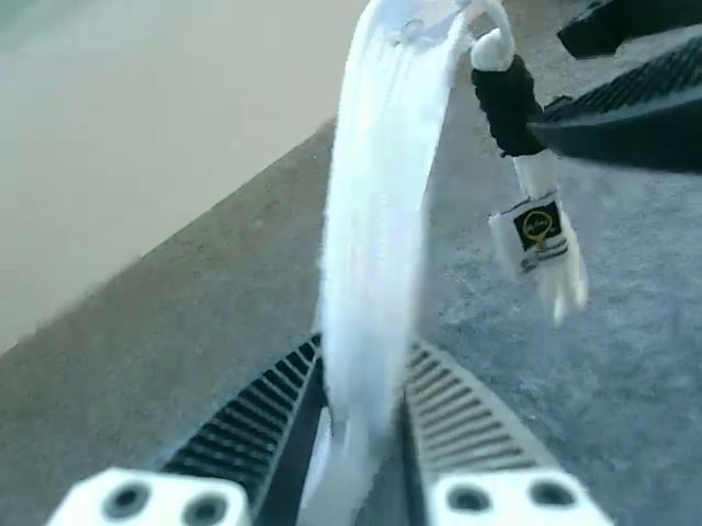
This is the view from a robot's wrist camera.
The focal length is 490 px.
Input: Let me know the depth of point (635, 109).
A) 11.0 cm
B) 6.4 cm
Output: A)
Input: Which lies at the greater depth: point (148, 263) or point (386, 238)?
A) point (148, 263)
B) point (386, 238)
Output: A)
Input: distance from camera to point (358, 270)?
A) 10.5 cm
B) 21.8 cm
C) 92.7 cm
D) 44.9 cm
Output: A)
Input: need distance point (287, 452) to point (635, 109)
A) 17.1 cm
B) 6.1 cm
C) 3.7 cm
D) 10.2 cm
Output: D)
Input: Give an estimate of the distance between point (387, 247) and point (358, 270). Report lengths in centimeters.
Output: 0.8 cm
